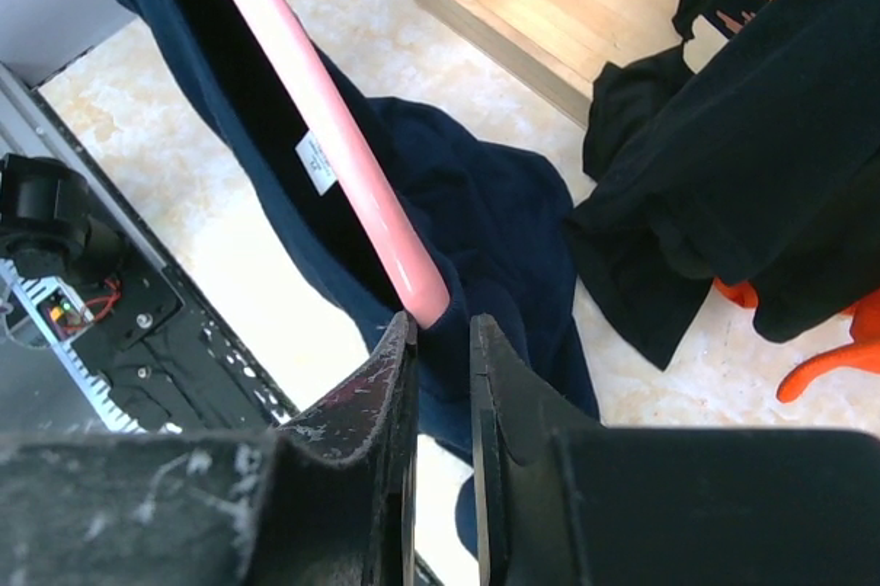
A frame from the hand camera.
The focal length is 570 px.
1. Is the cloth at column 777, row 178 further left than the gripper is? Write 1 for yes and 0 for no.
0
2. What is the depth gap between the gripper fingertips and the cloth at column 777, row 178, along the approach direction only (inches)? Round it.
4 inches.
